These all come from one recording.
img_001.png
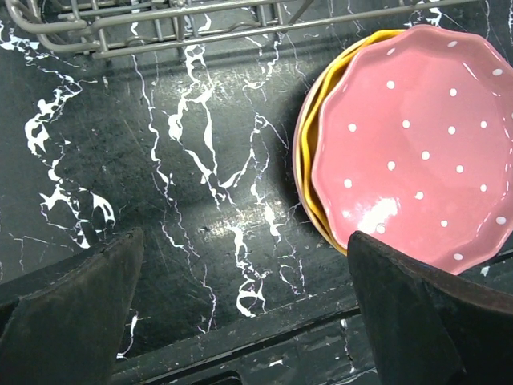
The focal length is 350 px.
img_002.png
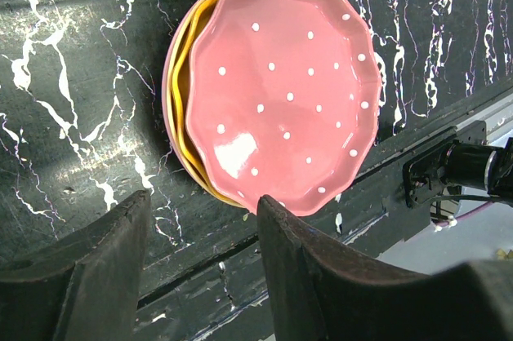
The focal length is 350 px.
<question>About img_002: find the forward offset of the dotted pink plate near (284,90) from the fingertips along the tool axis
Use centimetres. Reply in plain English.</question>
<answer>The approach depth from the fingertips to the dotted pink plate near (284,90) is about 14.9 cm.</answer>
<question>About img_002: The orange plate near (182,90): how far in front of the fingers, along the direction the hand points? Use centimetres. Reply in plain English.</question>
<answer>The approach-axis offset between the TCP and the orange plate near (182,90) is 11.2 cm.</answer>
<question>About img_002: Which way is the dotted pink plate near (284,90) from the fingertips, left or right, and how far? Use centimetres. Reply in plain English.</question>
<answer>To line the gripper up with the dotted pink plate near (284,90), it needs to move 6.6 cm right.</answer>
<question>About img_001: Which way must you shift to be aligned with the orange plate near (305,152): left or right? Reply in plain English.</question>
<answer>In the photo, the orange plate near (305,152) is found to the right of the gripper.</answer>
